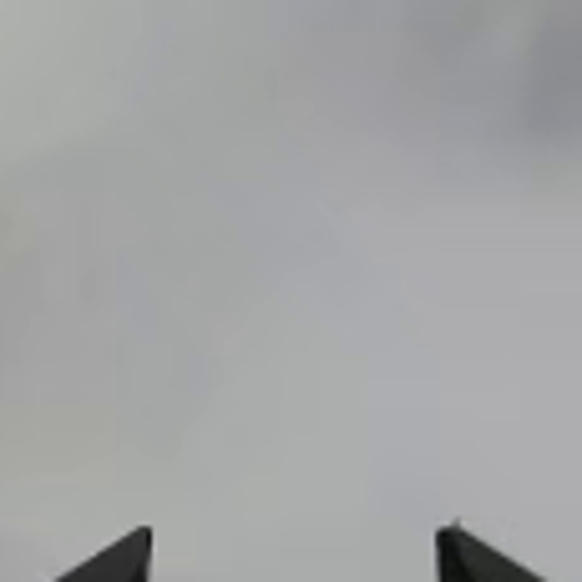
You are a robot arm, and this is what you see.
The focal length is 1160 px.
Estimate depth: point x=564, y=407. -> 11 in
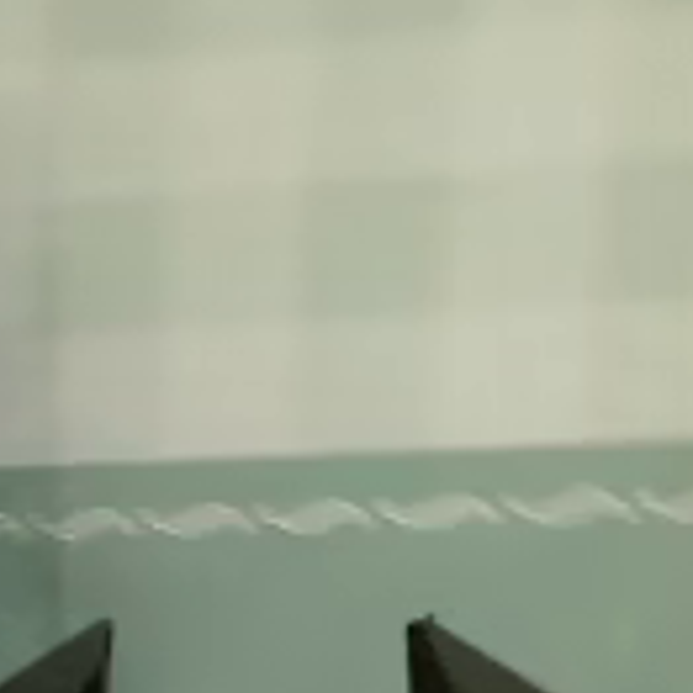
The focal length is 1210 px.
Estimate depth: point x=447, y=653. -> 7 in
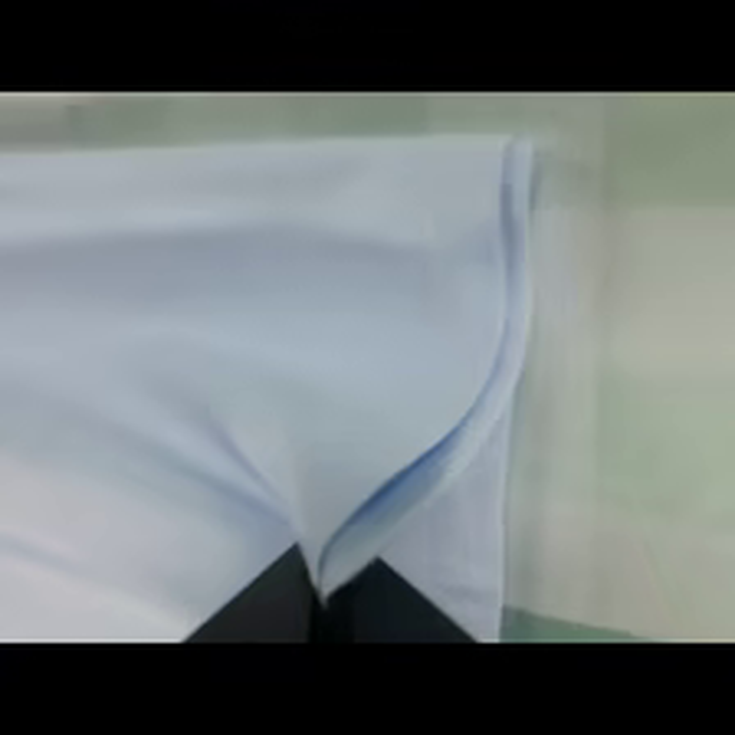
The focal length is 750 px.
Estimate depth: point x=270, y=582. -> 6 in
